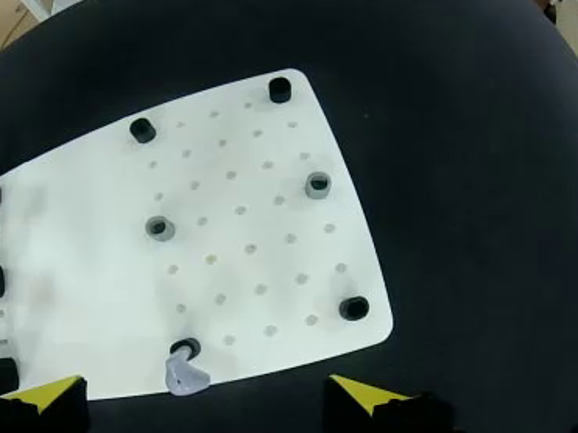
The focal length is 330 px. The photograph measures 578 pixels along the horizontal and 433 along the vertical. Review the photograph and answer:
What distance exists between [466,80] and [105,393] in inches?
12.04

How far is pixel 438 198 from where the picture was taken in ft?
0.572

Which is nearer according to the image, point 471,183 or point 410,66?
point 471,183

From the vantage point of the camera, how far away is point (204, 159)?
0.555 ft

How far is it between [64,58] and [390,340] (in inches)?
11.99

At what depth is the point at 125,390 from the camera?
0.440 ft

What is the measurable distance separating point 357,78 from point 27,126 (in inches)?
9.24

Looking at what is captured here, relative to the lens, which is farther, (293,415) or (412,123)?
(412,123)

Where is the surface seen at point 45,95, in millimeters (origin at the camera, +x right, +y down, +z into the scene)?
(-177, -103, 192)

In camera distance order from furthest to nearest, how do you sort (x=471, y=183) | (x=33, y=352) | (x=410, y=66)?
1. (x=410, y=66)
2. (x=471, y=183)
3. (x=33, y=352)

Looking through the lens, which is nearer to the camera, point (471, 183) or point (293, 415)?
point (293, 415)

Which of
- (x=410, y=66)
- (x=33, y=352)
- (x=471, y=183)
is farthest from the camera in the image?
(x=410, y=66)

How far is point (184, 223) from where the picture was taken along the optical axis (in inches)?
6.26

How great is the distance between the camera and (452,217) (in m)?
0.172

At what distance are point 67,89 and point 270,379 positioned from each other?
238 millimetres

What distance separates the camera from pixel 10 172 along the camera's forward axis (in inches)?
6.53

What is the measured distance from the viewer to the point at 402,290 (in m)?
0.159

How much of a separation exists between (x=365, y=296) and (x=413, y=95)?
13.1 cm

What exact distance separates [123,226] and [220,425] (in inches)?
4.56

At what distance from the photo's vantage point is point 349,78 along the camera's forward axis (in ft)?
0.636

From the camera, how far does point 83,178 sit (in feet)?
0.541

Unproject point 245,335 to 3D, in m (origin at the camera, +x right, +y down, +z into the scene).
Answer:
(-0.019, 0.055, 0.145)

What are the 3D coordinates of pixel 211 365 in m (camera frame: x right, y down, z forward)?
(-0.035, 0.070, 0.140)
